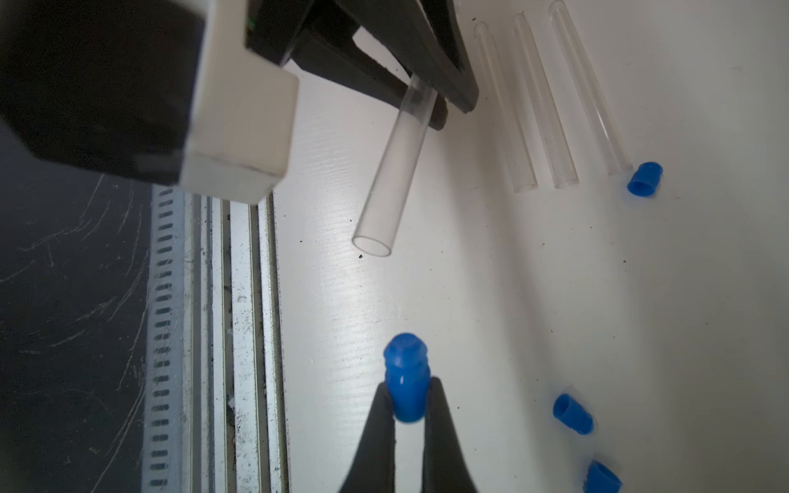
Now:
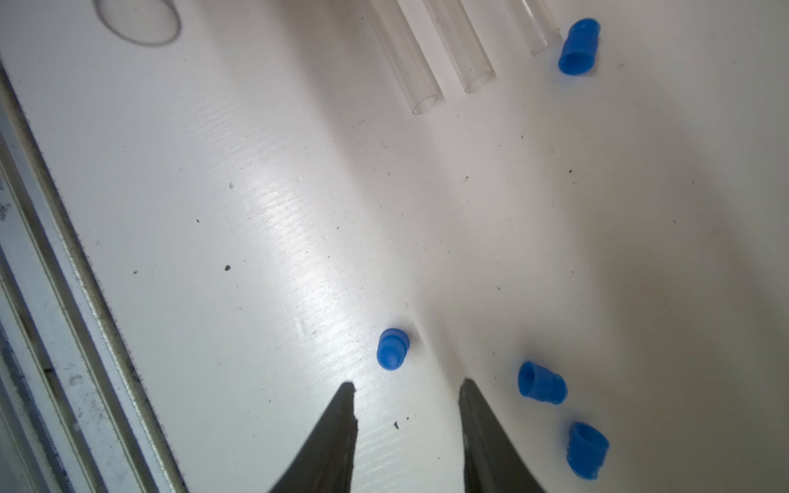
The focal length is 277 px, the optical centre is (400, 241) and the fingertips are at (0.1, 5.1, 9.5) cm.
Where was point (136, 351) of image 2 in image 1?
[283, 293]
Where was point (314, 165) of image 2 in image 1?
[436, 207]
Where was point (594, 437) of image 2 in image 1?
[610, 475]
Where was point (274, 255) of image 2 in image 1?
[393, 258]
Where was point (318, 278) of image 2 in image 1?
[419, 281]
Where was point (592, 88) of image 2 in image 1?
[649, 208]
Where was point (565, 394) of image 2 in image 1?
[591, 429]
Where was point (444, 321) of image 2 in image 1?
[503, 343]
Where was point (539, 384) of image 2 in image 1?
[570, 413]
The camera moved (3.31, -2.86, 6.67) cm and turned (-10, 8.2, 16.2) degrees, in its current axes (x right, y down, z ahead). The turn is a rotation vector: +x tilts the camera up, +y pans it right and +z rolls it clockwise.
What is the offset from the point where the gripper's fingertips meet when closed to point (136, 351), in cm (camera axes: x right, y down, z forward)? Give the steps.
Match in image 1: (283, 293)
Lens distortion: small
Corrected for the turn = (283, 293) rotated by (10, -8.2, -16.2) degrees = (251, 284)
Disparity in x = 251 - 136 = 115 px
Pixels from centre = 251 - 400 = -149 px
Depth = (focal length × move right - pixels from centre × move ahead) / disparity = (277 × 3.31 - (-149) × 6.67) / 115 = (916.87 - (-993.83)) / 115 = 1910.7 / 115 = 16.6 cm
Right of the camera ≈ -15.9 cm
Down from the camera ≈ 6.2 cm
From the fingertips = (right, down, depth) - fingertips = (-15.9, 6.2, 16.6) - (0.1, 5.1, 9.5) = (-16.0, 1.1, 7.1) cm
Between the fingers? no
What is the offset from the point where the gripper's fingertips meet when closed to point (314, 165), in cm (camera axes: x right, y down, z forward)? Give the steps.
Match in image 1: (436, 207)
Lens distortion: small
Corrected for the turn = (436, 207) rotated by (10, -8.2, -16.2) degrees = (379, 154)
Disparity in x = 379 - 314 = 65 px
Pixels from centre = 379 - 400 = -21 px
Depth = (focal length × move right - pixels from centre × move ahead) / disparity = (277 × 3.31 - (-21) × 6.67) / 65 = (916.87 - (-140.07)) / 65 = 1056.94 / 65 = 16.3 cm
Right of the camera ≈ -5.1 cm
Down from the camera ≈ -4.2 cm
From the fingertips = (right, down, depth) - fingertips = (-5.1, -4.2, 16.3) - (0.1, 5.1, 9.5) = (-5.2, -9.3, 6.8) cm
Between the fingers? no
